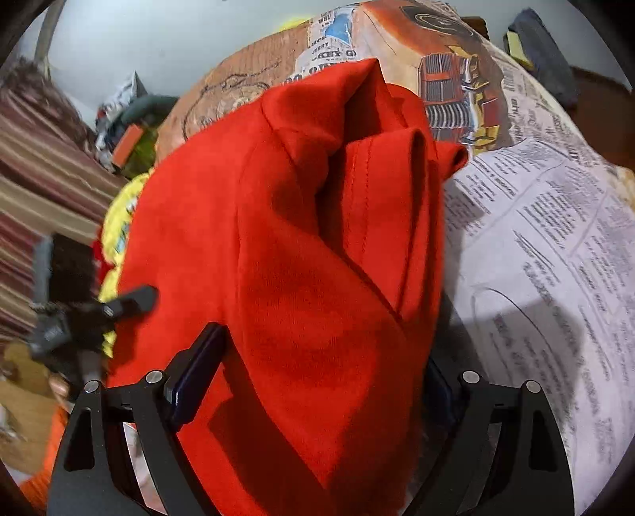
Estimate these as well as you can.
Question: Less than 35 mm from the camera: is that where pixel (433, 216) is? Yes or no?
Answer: No.

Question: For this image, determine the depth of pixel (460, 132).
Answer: 168 mm.

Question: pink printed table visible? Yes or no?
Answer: No.

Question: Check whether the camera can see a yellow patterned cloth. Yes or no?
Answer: Yes.

